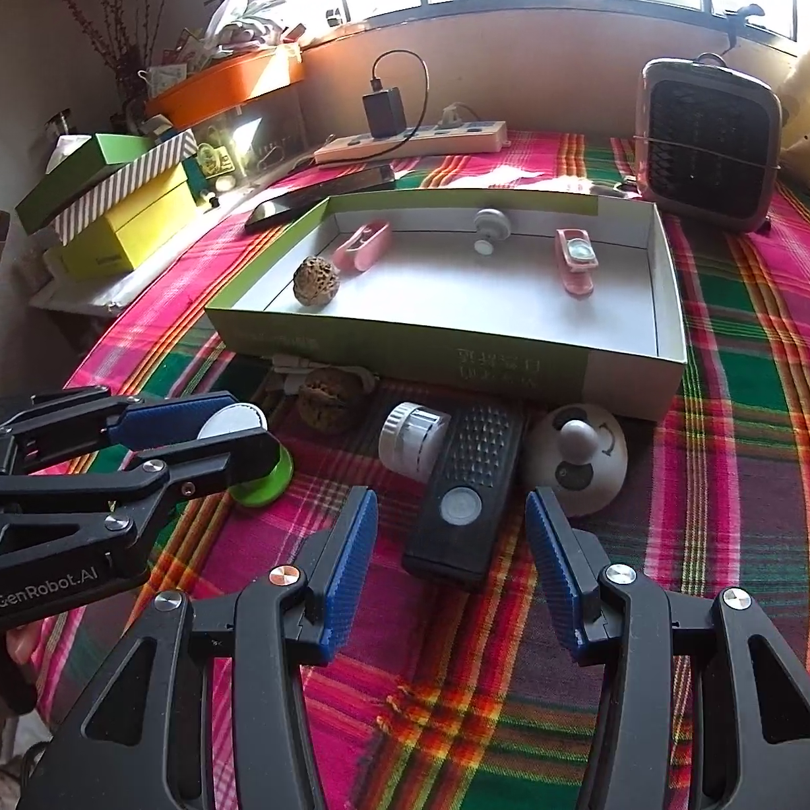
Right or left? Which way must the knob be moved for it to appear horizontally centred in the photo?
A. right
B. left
B
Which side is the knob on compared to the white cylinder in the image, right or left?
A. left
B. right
B
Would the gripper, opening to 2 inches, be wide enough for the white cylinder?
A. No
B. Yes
B
